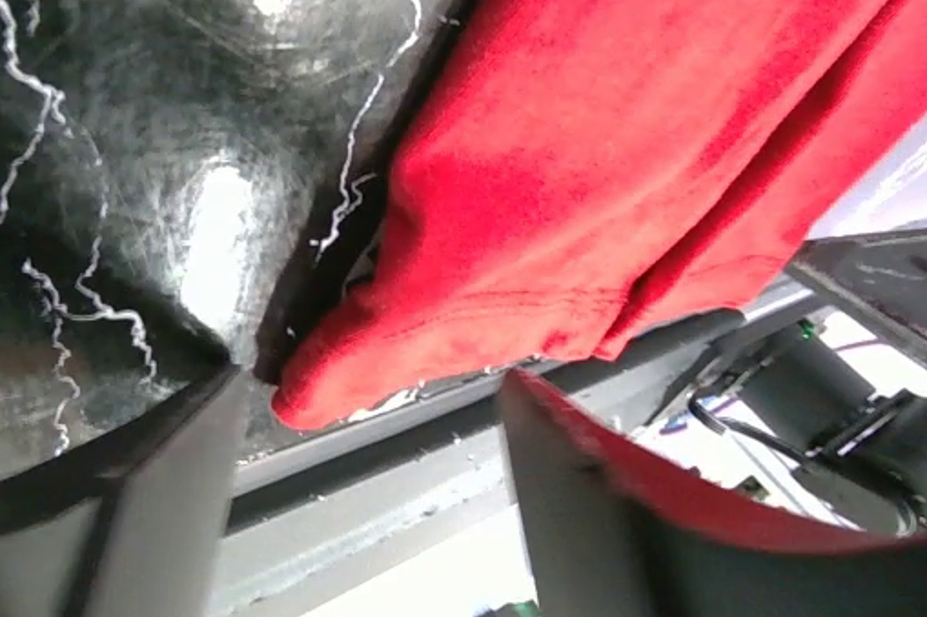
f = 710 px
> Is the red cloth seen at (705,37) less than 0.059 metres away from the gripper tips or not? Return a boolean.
false
